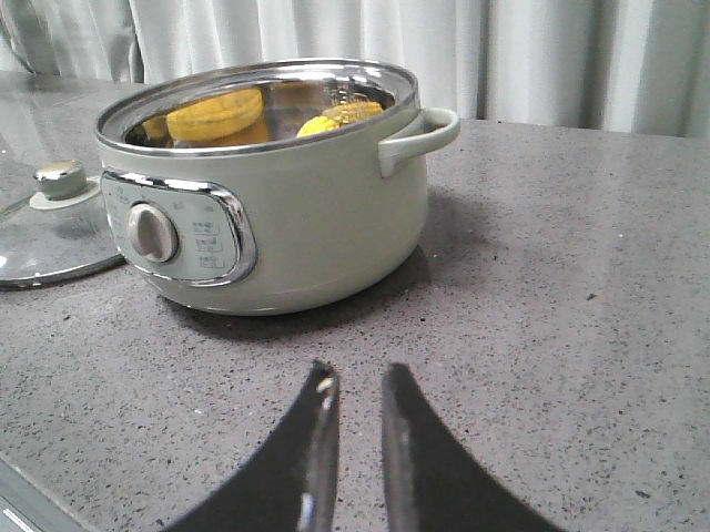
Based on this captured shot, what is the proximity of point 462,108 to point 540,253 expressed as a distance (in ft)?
1.193

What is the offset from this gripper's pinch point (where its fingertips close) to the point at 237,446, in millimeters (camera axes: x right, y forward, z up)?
(-67, 180, -73)

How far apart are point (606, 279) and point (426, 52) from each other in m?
0.434

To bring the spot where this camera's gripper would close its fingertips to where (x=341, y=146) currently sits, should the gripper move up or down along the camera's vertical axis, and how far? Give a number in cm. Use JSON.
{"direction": "up", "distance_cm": 9.7}

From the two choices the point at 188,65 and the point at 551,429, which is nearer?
the point at 551,429

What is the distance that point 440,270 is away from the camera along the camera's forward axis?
424 mm

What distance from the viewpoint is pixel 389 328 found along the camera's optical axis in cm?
36.9

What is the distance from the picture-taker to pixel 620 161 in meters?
0.573

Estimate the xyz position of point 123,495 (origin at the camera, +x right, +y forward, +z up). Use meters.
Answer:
(-0.119, 0.278, -0.123)

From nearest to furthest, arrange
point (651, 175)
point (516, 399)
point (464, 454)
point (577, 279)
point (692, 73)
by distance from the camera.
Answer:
point (464, 454)
point (516, 399)
point (577, 279)
point (651, 175)
point (692, 73)

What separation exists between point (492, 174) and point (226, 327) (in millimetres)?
328

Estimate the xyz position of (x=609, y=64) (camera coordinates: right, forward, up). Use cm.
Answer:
(28.7, 62.9, 21.8)

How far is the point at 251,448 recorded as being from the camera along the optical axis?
0.966 ft

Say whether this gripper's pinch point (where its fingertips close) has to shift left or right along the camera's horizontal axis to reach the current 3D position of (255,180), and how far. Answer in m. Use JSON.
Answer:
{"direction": "left", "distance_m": 0.062}

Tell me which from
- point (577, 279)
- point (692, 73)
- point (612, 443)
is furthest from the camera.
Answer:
point (692, 73)

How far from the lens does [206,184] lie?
12.75 inches

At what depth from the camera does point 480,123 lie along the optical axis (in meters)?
0.711

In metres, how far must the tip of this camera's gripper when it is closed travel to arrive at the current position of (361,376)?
0.220

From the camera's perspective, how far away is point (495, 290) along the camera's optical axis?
396mm

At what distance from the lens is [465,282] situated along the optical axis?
1.342ft

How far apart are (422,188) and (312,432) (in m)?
0.328

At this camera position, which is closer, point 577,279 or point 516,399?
point 516,399

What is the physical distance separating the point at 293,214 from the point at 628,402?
218 millimetres

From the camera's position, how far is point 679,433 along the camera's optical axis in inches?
10.93

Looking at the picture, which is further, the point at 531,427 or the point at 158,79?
the point at 158,79

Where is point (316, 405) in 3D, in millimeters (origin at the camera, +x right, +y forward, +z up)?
(-7, 94, -26)

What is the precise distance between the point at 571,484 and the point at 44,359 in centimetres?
34.1
